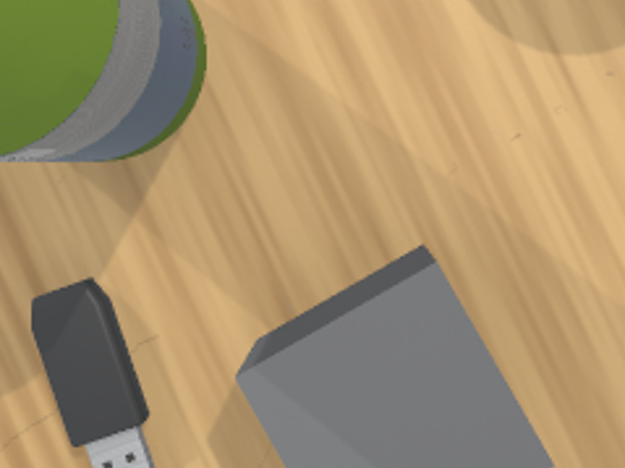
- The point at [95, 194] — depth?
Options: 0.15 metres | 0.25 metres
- 0.25 metres
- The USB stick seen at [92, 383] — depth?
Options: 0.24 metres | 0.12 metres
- 0.24 metres
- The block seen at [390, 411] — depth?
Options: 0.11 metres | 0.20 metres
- 0.20 metres
